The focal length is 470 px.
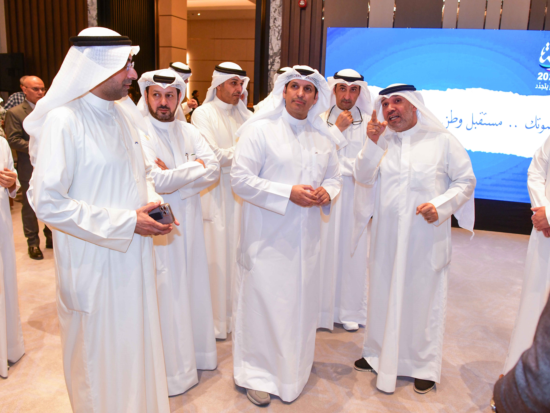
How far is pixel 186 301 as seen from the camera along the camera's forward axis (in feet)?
9.32

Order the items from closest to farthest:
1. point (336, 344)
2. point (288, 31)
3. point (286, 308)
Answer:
point (286, 308)
point (336, 344)
point (288, 31)

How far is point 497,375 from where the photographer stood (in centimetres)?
321

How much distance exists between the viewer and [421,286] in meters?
2.88

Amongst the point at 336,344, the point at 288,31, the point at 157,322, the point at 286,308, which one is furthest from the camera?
the point at 288,31

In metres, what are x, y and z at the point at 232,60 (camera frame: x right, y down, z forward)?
(-1.41, -4.80, 15.41)

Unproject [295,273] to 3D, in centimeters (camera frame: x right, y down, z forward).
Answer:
(12, 39, 274)

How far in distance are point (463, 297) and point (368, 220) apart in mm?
1970

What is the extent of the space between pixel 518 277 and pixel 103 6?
302 inches

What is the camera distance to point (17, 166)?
5.56 metres

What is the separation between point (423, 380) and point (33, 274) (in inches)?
153

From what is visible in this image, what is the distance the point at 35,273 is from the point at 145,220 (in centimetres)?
342

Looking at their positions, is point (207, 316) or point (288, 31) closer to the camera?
point (207, 316)

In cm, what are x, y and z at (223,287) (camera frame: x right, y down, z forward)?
(-40, 63, 362)

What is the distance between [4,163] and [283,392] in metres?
2.30

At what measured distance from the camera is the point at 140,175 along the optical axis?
2.24 m

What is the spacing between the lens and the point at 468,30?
260 inches

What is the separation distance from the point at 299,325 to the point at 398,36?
541 centimetres

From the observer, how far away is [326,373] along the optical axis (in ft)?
10.3

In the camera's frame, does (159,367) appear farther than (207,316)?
No

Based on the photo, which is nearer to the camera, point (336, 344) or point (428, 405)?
point (428, 405)

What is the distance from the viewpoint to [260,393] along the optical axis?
2.78m

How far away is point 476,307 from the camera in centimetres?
438
